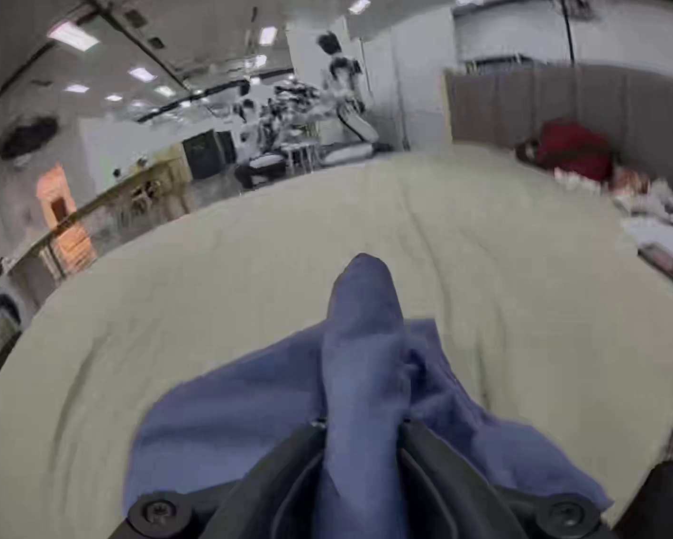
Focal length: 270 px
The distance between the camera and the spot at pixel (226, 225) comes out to sixty centimetres.
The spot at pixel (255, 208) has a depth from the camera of sixty-five centimetres.
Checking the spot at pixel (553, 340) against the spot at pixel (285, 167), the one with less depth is the spot at pixel (553, 340).
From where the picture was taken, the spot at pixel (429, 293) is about twenty-three centimetres away.
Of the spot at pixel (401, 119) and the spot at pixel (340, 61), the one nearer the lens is the spot at pixel (340, 61).
